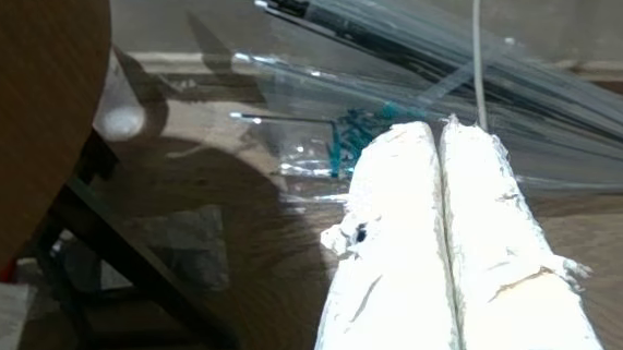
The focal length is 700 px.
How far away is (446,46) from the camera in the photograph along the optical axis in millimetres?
679

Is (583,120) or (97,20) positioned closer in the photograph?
(97,20)

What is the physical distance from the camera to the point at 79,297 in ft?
2.617

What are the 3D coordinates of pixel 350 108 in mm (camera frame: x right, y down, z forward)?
(42, -68, 721)

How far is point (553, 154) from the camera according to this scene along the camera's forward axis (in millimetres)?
728

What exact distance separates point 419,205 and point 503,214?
0.041 ft

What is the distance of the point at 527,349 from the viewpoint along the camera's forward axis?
81 mm

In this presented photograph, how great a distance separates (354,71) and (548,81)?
196 mm

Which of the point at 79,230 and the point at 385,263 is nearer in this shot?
the point at 385,263

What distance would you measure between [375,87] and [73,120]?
15.71 inches

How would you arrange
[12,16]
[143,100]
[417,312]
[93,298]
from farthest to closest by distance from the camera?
[143,100]
[93,298]
[12,16]
[417,312]

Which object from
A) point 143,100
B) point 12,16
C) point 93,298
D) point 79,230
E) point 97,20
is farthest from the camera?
point 143,100

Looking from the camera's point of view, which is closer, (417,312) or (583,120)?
(417,312)

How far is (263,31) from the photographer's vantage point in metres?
0.801

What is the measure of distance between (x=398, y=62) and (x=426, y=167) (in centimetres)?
59.6

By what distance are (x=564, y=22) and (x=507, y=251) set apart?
69.3 centimetres

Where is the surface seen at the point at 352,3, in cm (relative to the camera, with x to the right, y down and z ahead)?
(4.1, -16.3, 67.4)

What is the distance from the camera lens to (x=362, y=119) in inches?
28.42

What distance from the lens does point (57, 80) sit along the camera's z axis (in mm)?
340

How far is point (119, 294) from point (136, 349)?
6.3cm

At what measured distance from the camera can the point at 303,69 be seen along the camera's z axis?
729 millimetres

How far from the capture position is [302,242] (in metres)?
0.816

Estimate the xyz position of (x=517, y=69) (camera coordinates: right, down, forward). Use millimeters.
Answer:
(205, -105, 683)
